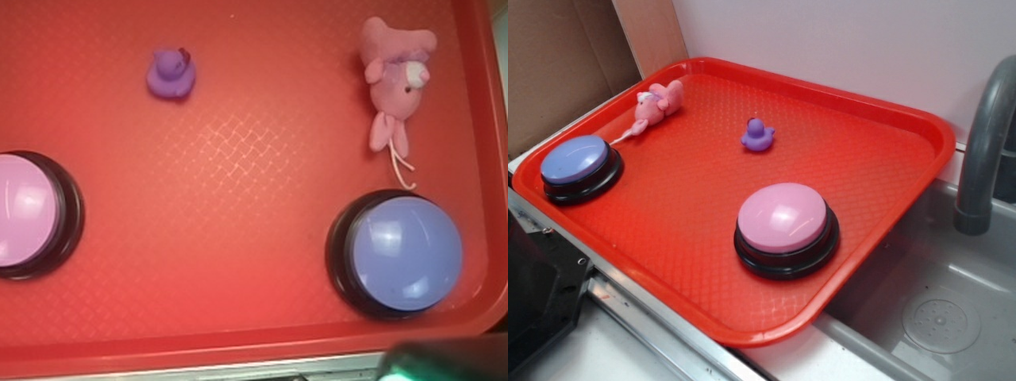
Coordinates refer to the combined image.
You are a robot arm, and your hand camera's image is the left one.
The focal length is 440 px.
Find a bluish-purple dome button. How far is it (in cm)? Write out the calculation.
Position in the image: (406, 244)
Endpoints: (327, 254), (462, 254)
Apparent size = 462 − 327 = 135 px
True size ≈ 8.5 cm
Depth = focal length × true size / apparent size = 440 × 8.5 / 135 = 27.7 cm
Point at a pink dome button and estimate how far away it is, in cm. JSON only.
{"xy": [6, 207], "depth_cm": 27.0}
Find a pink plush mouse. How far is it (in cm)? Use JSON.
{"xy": [396, 73], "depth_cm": 28.2}
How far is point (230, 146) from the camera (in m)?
0.306
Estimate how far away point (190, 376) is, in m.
0.292
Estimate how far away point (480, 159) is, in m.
0.309
